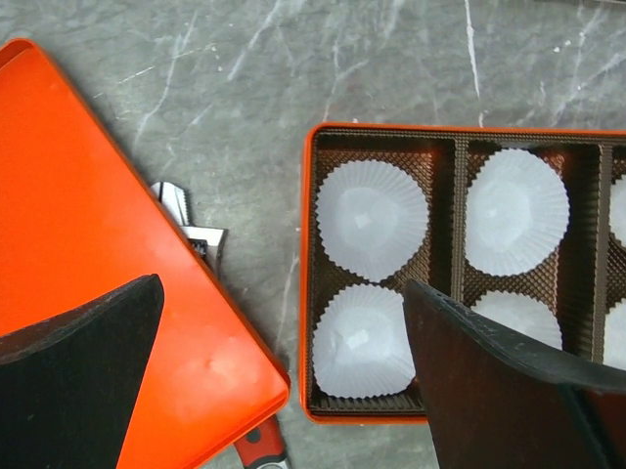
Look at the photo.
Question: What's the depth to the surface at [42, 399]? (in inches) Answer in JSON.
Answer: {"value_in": 3.1}

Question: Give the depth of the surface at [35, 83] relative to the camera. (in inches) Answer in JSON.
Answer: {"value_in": 12.0}

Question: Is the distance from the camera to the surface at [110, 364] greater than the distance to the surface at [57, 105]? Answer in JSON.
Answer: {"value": false}

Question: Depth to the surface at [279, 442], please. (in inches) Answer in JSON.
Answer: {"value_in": 12.8}

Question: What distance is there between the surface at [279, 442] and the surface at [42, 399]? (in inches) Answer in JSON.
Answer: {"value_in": 11.0}

